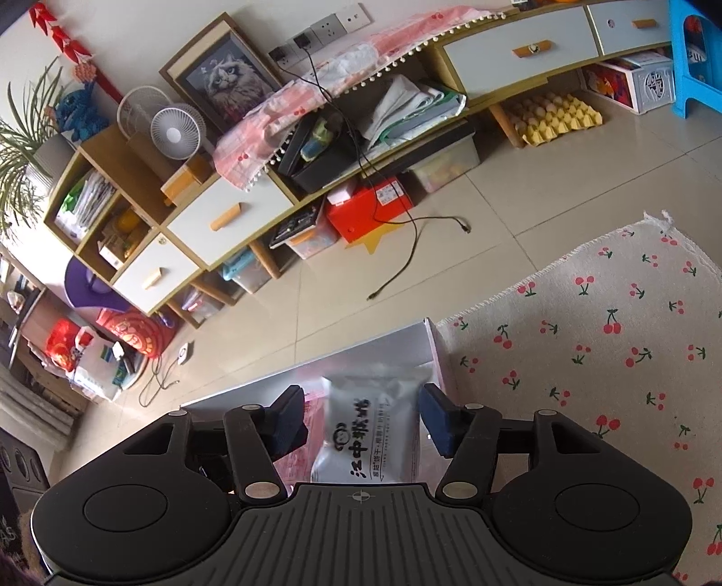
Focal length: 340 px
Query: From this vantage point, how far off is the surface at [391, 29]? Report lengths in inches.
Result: 25.3
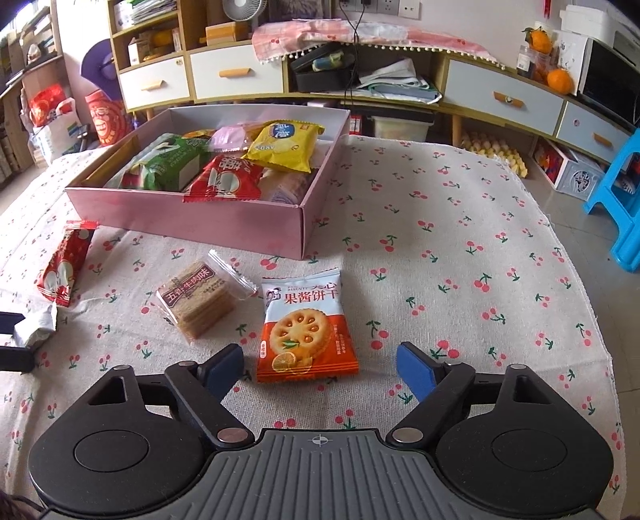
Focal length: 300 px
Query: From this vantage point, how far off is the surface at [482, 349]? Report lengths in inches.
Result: 6.1
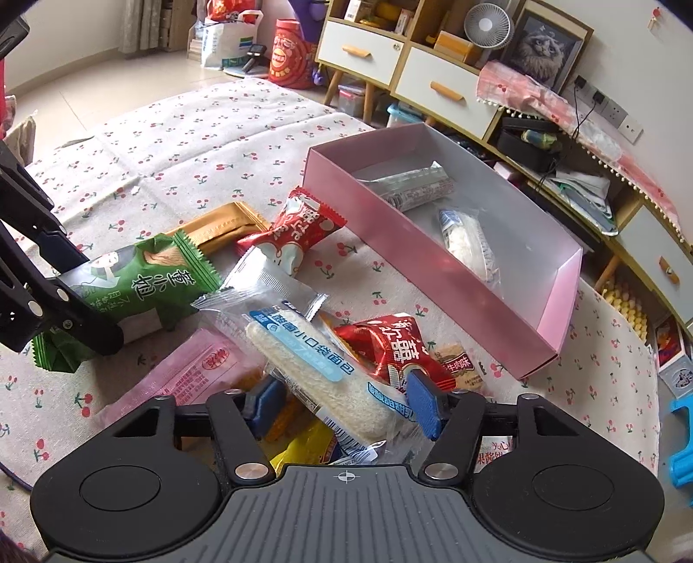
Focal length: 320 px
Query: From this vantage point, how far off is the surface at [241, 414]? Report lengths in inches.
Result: 3.1
